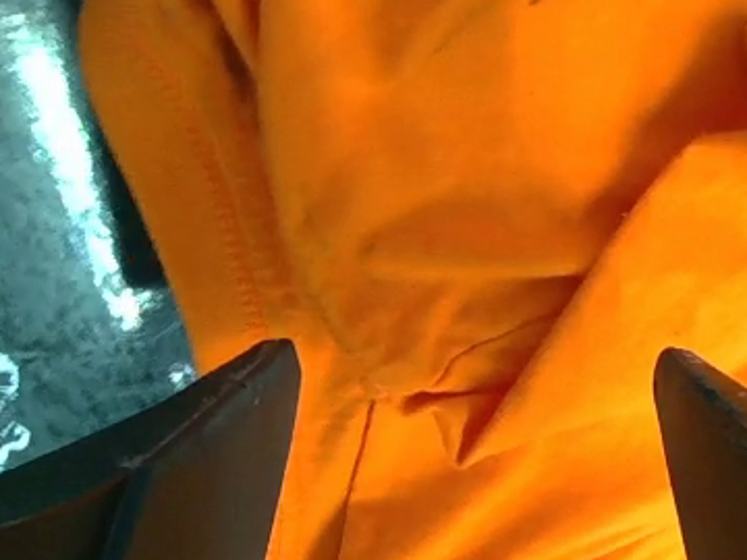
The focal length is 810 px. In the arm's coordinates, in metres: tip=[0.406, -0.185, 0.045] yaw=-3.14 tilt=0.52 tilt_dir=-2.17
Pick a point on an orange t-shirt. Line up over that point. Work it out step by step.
Orange t-shirt: pixel (650, 173)
Spot straight below the gripper: (451, 324)
Error right in the picture ≈ 0.042 m
Error up in the picture ≈ 0.028 m
Picture right, in the arm's axes = (cos(yaw), sin(yaw)) = (cos(-3.14), sin(-3.14)) = (-1.000, -0.002)
Picture up, in the arm's axes = (-sin(yaw), cos(yaw)) = (0.002, -1.000)
Move = error right × picture right + error up × picture up = 0.042 × (-1.000, -0.002) + 0.028 × (0.002, -1.000) = (-0.042, -0.028) m
Goal = tip + move = (0.406, -0.185) + (-0.042, -0.028) = (0.364, -0.213) m
Distance to move = √((-0.042)² + (-0.028)²) = 0.050 m
Lined up before the move (within 0.02 m)? 0.050 ≥ 0.02, so no
